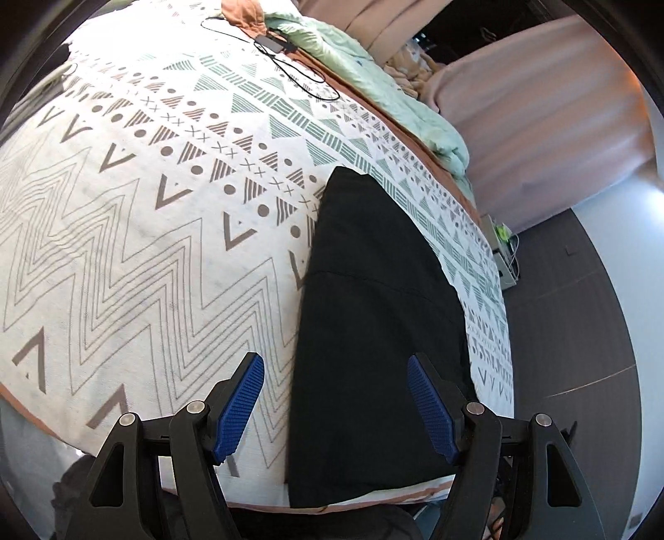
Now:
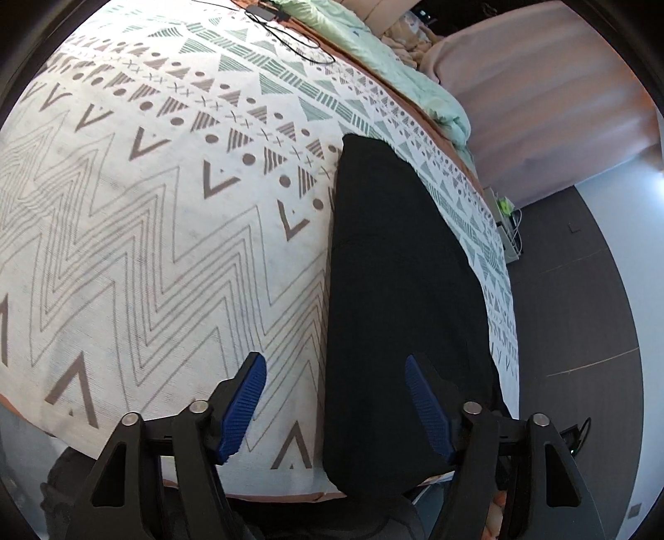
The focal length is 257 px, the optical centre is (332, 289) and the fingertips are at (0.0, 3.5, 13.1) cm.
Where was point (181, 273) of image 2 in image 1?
[209, 319]
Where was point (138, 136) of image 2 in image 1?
[162, 184]
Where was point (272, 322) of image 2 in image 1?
[286, 361]
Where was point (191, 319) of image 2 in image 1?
[219, 358]
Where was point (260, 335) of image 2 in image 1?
[276, 371]
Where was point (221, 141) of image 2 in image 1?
[238, 192]
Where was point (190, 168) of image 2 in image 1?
[211, 219]
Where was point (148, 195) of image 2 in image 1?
[176, 245]
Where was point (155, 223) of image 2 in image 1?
[184, 272]
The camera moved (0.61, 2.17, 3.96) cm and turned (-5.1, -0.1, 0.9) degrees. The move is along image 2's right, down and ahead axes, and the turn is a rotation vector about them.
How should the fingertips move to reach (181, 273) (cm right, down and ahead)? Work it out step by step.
In image 1: (209, 319)
Lens distortion: too large to triangulate
Estimated depth: about 17.1 cm
Right of the camera: about -11.5 cm
Down from the camera: about -1.1 cm
From the fingertips = (right, down, depth) - fingertips = (-11.5, -1.1, 17.1) - (0.0, 3.5, 13.1) = (-11.5, -4.6, 4.0) cm
Between the fingers? no
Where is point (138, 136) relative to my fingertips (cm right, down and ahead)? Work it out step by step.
In image 1: (162, 184)
Lens distortion: too large to triangulate
Estimated depth: about 16.3 cm
Right of the camera: about -19.1 cm
Down from the camera: about -15.0 cm
From the fingertips = (right, down, depth) - fingertips = (-19.1, -15.0, 16.3) - (0.0, 3.5, 13.1) = (-19.1, -18.5, 3.2) cm
Between the fingers? no
